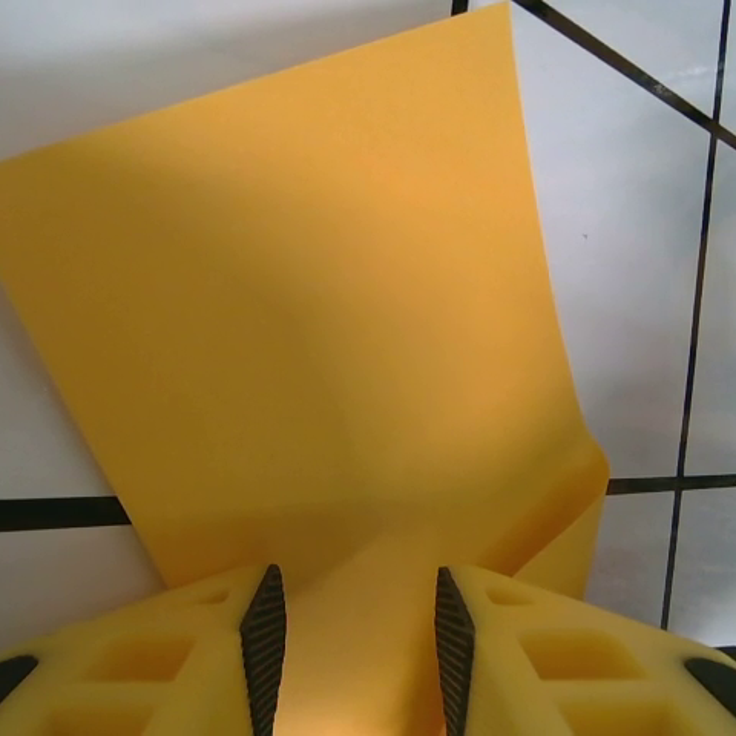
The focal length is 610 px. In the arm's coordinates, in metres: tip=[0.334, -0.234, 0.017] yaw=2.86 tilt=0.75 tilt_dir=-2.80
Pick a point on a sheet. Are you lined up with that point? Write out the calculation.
Sheet: at (292, 307)
Going straight down, the gripper lands at: (323, 573)
Error right in the picture: about -0.006 m
Error up in the picture: about 0.044 m
Picture right, in the arm's axes = (cos(yaw), sin(yaw)) = (cos(2.86), sin(2.86)) = (-0.961, 0.278)
Picture up, in the arm's axes = (-sin(yaw), cos(yaw)) = (-0.278, -0.961)
Move = error right * picture right + error up * picture up = -0.006 * (-0.961, 0.278) + 0.044 * (-0.278, -0.961) = (-0.006, -0.044) m
New position = tip + move = (0.334, -0.234) + (-0.006, -0.044) = (0.328, -0.278) m
Distance to move = sqrt((-0.006)^2 + (-0.044)^2) = 0.044 m
Lined up (within 0.02 m)? 0.044 >= 0.02, so no
